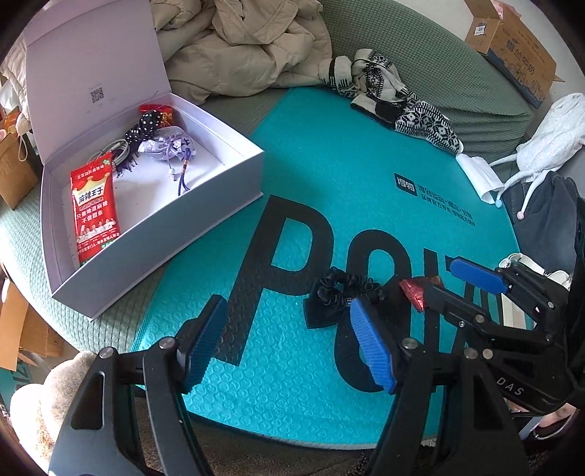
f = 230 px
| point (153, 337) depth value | 17.2 cm |
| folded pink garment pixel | not found |
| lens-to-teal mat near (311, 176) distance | 33.1 cm |
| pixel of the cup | cup not visible |
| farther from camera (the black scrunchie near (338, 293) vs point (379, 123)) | point (379, 123) |
